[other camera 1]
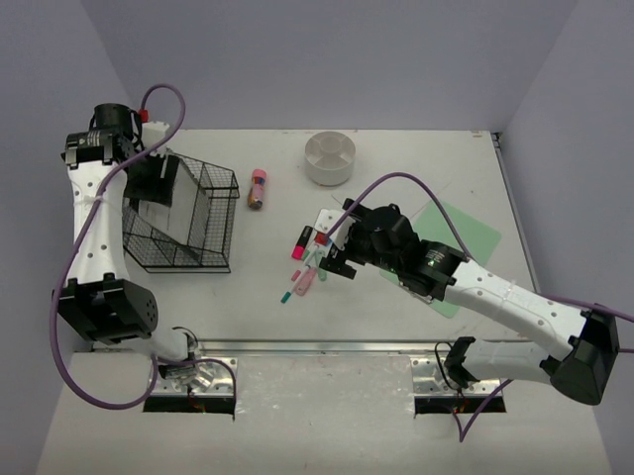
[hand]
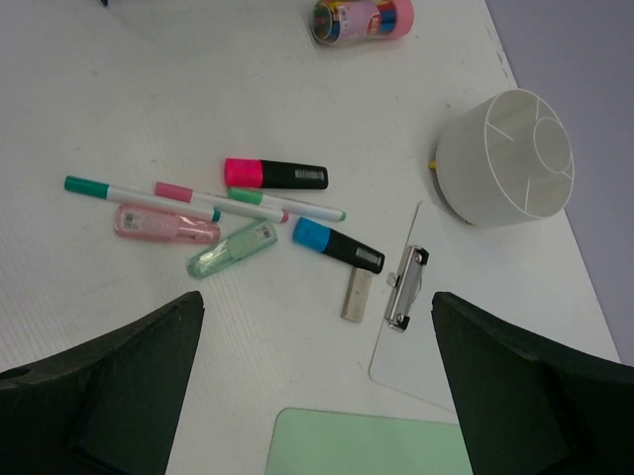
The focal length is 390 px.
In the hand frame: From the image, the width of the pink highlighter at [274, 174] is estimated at 26 mm.
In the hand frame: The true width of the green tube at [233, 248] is 24 mm.
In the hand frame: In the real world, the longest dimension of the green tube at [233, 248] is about 87 mm.
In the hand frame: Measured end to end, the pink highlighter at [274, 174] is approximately 105 mm.
